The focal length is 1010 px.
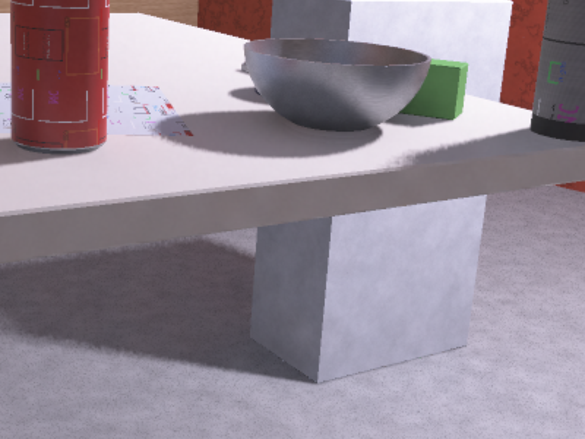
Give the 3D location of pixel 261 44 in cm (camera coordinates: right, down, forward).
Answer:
(-2.7, -15.0, 86.0)

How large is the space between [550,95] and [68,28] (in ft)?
1.34

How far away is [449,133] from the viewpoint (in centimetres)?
83.4

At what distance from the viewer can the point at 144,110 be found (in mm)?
836

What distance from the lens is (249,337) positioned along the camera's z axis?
7.984 feet

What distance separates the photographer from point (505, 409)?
2.18 m

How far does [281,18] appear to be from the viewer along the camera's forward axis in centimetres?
217.1

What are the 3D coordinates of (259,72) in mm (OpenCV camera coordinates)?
(-26, -116, 790)

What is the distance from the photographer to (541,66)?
0.85 meters

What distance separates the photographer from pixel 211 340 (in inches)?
94.45

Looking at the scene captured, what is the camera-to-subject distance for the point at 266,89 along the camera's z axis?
795mm

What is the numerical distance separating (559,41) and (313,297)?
1.41 meters

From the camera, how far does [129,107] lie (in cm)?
84.3

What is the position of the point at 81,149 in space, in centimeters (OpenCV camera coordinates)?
(-14.4, -4.7, 67.6)

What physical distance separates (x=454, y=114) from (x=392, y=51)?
77 millimetres
